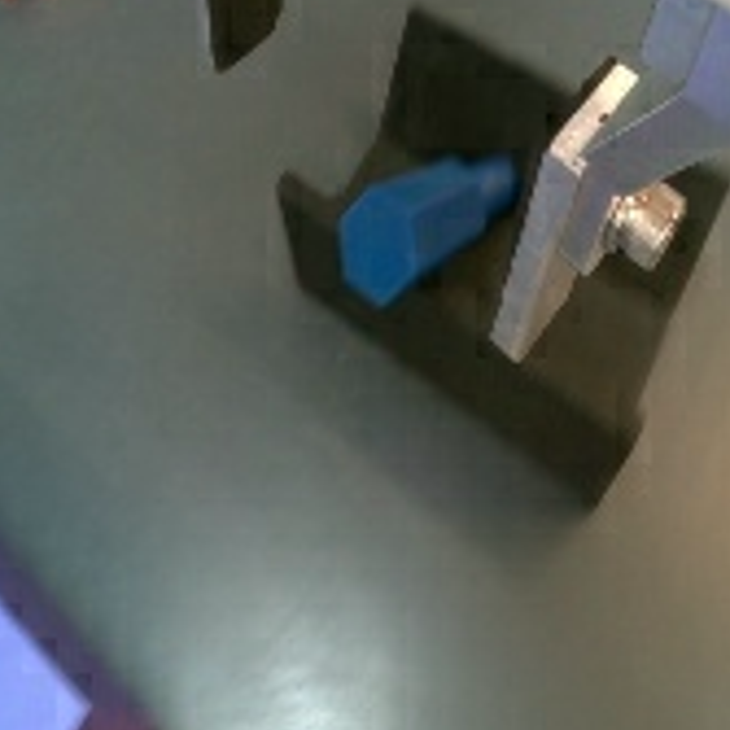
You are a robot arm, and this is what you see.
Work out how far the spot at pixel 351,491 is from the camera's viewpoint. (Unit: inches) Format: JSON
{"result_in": 9.3}
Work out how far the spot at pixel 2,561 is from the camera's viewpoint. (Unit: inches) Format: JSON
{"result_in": 8.5}
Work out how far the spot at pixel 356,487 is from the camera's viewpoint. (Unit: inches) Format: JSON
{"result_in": 9.3}
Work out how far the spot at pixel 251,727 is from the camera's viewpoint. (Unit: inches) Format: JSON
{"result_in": 8.4}
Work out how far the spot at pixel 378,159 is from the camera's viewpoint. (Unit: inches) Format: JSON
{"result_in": 10.6}
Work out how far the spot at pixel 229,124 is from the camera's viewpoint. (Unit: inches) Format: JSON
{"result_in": 11.4}
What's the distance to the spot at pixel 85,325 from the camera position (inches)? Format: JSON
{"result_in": 10.3}
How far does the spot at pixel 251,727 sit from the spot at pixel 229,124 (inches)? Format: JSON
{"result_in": 7.1}
